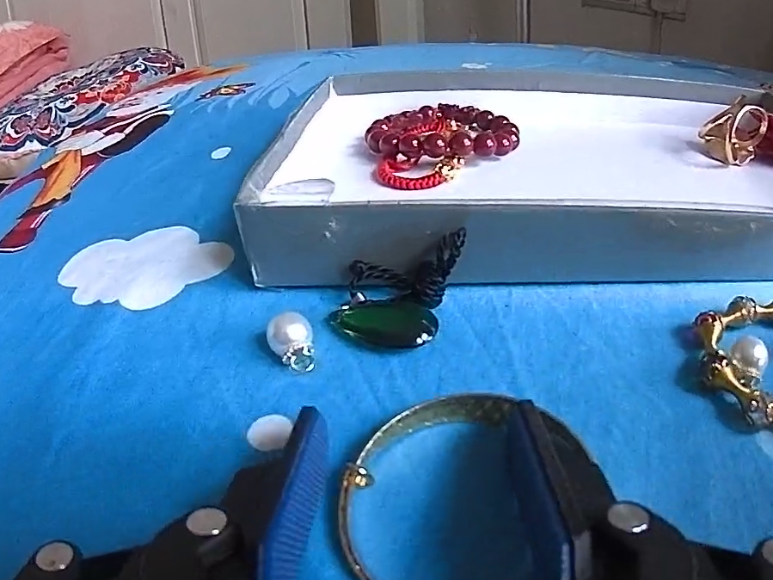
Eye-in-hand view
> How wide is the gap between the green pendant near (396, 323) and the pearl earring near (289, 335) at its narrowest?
roughly 0.010 m
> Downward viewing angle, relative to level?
roughly 37°
